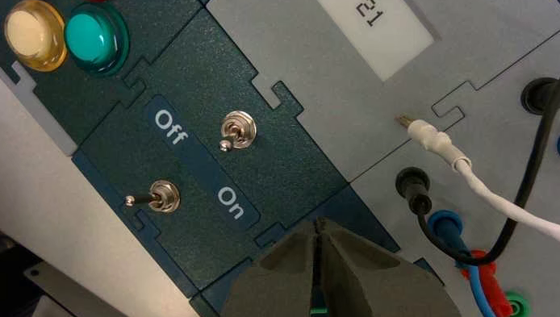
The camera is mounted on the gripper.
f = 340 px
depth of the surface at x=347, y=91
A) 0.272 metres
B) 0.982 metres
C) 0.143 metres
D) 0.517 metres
C
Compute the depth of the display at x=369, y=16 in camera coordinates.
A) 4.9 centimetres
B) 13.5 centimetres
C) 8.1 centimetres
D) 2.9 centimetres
B
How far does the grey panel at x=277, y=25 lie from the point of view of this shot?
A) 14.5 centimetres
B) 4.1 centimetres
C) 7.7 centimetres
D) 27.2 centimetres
A
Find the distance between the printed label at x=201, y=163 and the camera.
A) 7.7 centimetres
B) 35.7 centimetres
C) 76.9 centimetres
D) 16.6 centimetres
D
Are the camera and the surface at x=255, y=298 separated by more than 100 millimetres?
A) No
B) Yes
A
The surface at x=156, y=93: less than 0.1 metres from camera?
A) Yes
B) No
B
